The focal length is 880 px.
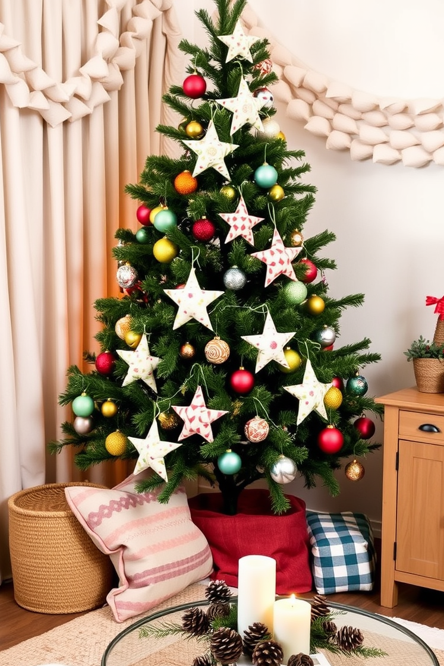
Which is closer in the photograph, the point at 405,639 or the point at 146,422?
the point at 405,639

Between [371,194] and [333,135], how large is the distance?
0.96 ft

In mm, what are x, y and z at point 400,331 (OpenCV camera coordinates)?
(738, -5, 3615)

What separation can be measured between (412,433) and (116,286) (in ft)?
4.66

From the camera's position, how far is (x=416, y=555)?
2937 millimetres

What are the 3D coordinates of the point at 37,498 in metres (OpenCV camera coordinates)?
(-0.67, 0.60, 3.18)

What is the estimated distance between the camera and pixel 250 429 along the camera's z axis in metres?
2.86

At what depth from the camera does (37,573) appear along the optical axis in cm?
293

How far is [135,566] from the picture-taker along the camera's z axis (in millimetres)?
2872

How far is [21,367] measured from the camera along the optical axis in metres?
3.28

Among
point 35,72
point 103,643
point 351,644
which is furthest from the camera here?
point 35,72

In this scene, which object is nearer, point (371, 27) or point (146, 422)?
point (146, 422)

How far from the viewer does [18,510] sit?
9.65 feet

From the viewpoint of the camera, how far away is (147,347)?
116 inches

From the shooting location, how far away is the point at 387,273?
3631 millimetres

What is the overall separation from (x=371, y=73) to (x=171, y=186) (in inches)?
42.8

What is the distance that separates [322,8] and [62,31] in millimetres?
1089

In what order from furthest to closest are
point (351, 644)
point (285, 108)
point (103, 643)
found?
point (285, 108) → point (103, 643) → point (351, 644)

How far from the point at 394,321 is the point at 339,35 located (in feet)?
3.93

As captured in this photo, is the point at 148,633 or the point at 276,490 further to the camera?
the point at 276,490

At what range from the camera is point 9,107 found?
125 inches

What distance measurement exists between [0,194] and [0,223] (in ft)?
0.35

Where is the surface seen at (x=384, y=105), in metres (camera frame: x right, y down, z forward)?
(0.62, -0.86, 3.37)
